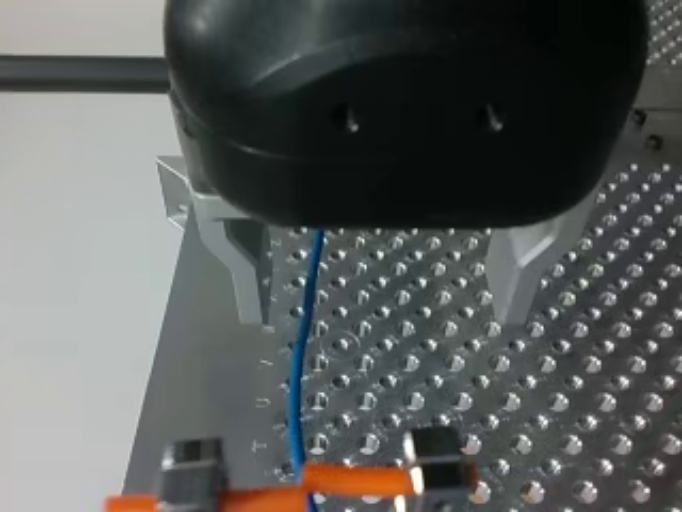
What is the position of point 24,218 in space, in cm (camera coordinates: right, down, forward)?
(-19.6, -2.3, 40.2)

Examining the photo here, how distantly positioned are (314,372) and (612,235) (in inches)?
7.25

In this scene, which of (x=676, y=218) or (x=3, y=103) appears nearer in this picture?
(x=676, y=218)

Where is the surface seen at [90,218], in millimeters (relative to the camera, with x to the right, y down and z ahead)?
(-155, -23, 402)

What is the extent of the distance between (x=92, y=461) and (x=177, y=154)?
0.825 feet

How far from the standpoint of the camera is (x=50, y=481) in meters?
0.265

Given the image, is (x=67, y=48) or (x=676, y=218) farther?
(x=67, y=48)

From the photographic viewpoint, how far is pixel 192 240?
13.37 inches

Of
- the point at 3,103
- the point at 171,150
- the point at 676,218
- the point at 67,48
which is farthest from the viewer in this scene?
the point at 67,48

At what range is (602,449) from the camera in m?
0.255

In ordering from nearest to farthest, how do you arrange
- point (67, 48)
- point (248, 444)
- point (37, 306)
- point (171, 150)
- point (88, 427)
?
point (248, 444)
point (88, 427)
point (37, 306)
point (171, 150)
point (67, 48)

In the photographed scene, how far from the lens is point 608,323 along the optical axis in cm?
30.5

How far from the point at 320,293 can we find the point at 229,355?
5.6 cm

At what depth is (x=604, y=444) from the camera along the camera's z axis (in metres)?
0.257

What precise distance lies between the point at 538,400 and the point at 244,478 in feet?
0.410

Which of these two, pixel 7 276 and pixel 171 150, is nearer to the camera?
pixel 7 276

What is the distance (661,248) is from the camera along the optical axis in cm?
34.6

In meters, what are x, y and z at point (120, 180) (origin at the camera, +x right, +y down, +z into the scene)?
(-0.148, -0.051, 0.436)

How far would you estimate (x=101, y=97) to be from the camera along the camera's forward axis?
530 mm

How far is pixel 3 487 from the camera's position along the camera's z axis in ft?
0.862

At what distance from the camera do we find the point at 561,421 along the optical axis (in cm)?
26.4

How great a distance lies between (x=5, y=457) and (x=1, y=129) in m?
0.297
